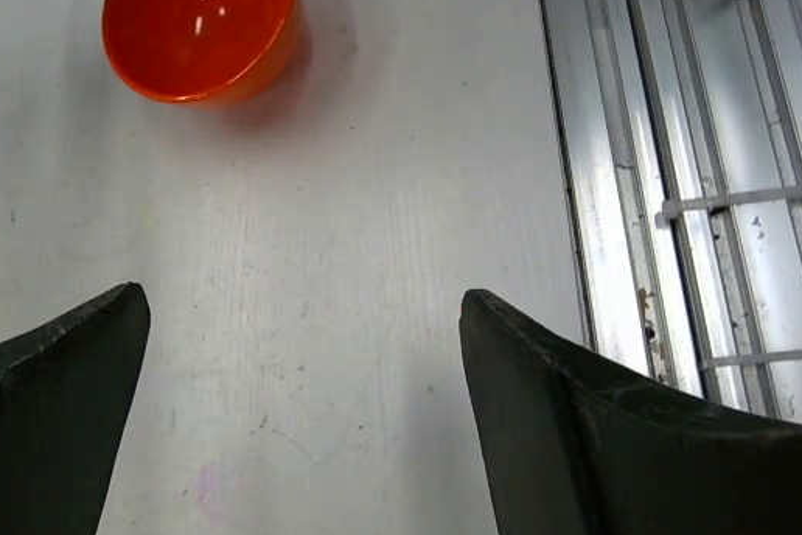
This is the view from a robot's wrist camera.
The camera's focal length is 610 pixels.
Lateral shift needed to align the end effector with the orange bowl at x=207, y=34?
left 2.5 inches
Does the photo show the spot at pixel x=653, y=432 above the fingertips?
no
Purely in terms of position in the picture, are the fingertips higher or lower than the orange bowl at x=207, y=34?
lower
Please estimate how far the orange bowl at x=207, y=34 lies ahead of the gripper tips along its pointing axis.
roughly 9.0 inches
